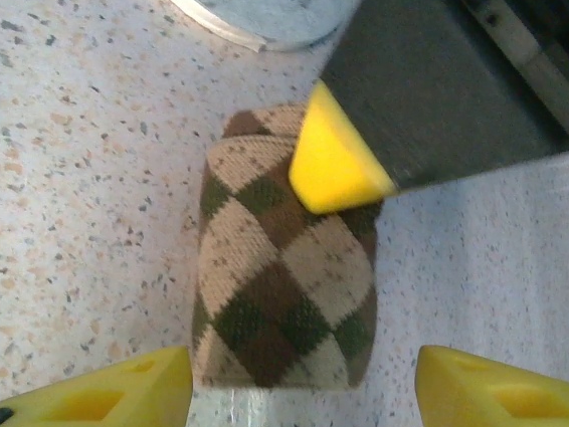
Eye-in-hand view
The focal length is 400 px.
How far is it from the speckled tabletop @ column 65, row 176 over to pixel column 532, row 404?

137 millimeters

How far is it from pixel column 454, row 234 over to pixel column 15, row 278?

231 millimeters

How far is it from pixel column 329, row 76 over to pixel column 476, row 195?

216 millimeters

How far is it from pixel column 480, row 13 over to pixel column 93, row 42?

123 millimeters

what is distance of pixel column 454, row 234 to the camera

249 millimeters

